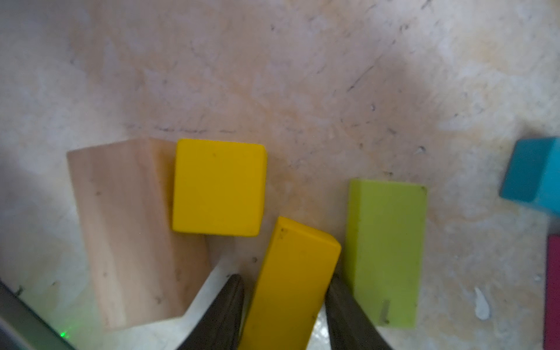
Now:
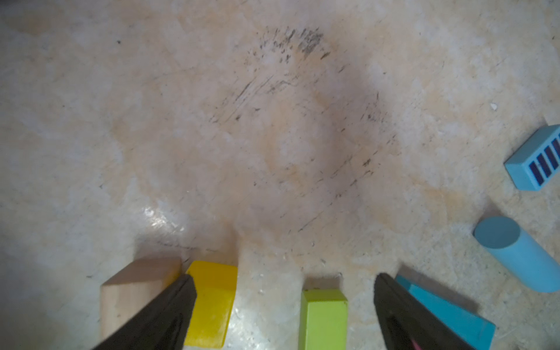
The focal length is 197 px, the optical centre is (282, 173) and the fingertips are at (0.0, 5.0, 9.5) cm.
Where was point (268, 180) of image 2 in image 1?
[291, 19]
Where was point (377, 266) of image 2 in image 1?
[481, 131]
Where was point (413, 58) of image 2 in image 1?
out of view
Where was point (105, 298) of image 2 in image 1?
[74, 168]
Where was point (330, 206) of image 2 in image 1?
[393, 45]
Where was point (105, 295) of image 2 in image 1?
[73, 164]
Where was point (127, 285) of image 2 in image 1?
[101, 148]
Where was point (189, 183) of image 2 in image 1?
[181, 41]
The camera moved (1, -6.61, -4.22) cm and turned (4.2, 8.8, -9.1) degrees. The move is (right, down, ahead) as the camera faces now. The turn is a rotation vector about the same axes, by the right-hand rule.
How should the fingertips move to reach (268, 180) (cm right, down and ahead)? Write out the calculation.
Same point in image 1: (291, 19)
Lens distortion: small
Corrected for the turn = (291, 19) rotated by (-4.2, -8.8, 9.1) degrees = (283, 42)
Disparity in y = 42 - 180 = -138 px
Pixels from centre = 42 - 173 = -131 px
Depth = (focal length × move down - pixels from centre × move ahead) / disparity = (197 × (-6.61) - (-131) × (-4.22)) / (-138) = (-1302.17 - 552.82) / (-138) = -1854.99 / (-138) = 13.4 cm
Right of the camera = (x - centre x) × depth / focal length = (268 - 282) × 13.4 / 197 = -1.0 cm
Down from the camera = (y - centre y) × depth / focal length = (180 - 173) × 13.4 / 197 = 0.5 cm
From the fingertips = (right, down, depth) - fingertips = (-1.0, 0.5, 13.4) - (0.0, 5.0, 9.5) = (-1.0, -4.5, 3.9) cm
Is that point where the fingertips would close? no
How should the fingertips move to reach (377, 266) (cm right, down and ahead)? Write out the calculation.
Same point in image 1: (481, 131)
Lens distortion: small, but non-square pixels can throw off triangulation
Depth ≈ 15.6 cm
Right of the camera ≈ 7.5 cm
Down from the camera ≈ 6.9 cm
From the fingertips = (right, down, depth) - fingertips = (7.5, 6.9, 15.6) - (0.0, 5.0, 9.5) = (7.5, 1.9, 6.1) cm
Is that point where the fingertips would close? no
